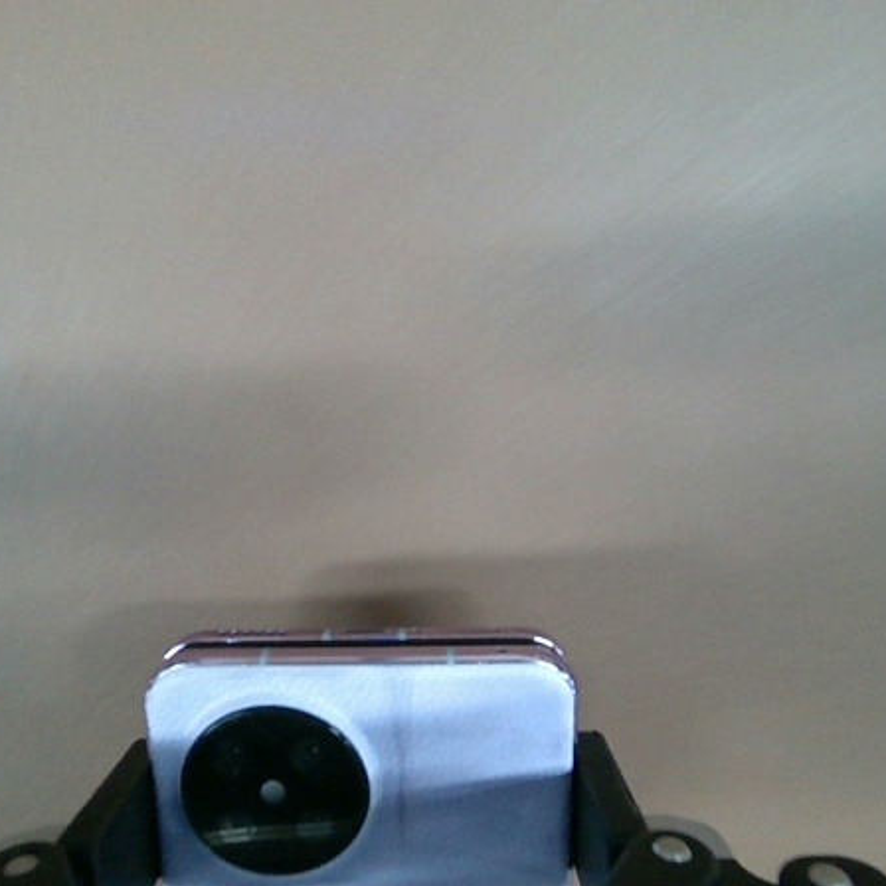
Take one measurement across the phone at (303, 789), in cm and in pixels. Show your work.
Physical span ≈ 7.0 cm
Opposite edges: (157, 789), (570, 789)
Apparent span = 570 − 157 = 413 px
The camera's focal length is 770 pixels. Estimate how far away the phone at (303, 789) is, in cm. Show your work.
Distance from the camera = focal length × physical span / apparent span = 770 × 7.0 / 413 = 13.1 cm
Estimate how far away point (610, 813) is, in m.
0.12
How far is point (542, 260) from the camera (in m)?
0.16
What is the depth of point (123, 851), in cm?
12.4
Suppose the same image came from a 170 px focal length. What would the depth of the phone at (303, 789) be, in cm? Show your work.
Distance from the camera = focal length × physical span / apparent span = 170 × 7.0 / 413 = 2.9 cm
